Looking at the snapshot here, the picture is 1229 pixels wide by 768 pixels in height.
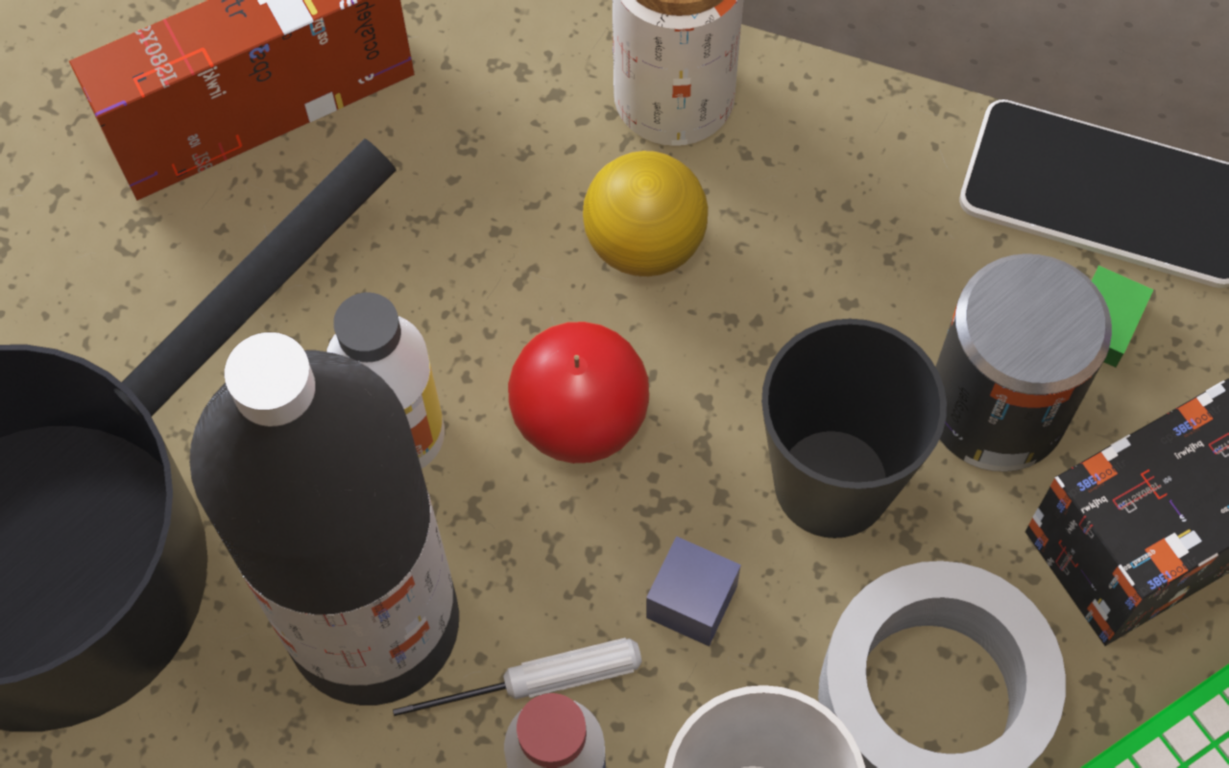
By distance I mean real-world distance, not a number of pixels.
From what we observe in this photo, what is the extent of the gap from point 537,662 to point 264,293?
22.4cm

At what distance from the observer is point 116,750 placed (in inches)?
37.96

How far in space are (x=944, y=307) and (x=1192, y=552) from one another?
20.7 centimetres

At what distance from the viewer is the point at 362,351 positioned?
2.953 feet

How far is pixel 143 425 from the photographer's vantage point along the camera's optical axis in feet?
3.171

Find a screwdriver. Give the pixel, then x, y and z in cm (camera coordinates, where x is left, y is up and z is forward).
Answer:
(553,673), at (3.0, -14.2, 96.1)

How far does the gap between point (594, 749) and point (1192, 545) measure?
0.296 meters

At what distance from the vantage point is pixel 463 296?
3.482ft

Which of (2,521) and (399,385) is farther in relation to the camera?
(2,521)

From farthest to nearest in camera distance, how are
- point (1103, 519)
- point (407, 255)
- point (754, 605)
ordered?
1. point (407, 255)
2. point (754, 605)
3. point (1103, 519)

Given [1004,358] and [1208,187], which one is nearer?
[1004,358]

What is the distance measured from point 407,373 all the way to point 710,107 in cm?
24.9

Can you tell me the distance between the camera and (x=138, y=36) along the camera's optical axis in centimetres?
102.3

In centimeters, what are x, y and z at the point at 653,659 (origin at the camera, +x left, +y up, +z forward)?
(-1.9, -13.7, 98.0)

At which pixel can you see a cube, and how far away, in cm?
(692, 590), 95.8 cm

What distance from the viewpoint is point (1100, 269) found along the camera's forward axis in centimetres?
104.4

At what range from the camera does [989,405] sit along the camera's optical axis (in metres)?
0.947

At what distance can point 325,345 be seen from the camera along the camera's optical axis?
41.36 inches

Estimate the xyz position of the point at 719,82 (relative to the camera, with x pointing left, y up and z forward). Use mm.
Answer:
(-56, 161, 1047)
